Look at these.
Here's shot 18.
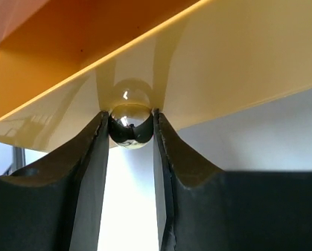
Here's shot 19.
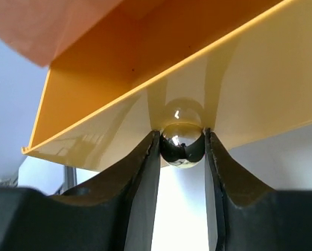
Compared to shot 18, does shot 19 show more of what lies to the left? yes
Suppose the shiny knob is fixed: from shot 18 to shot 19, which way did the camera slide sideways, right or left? left
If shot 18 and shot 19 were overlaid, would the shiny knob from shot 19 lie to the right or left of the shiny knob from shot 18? right
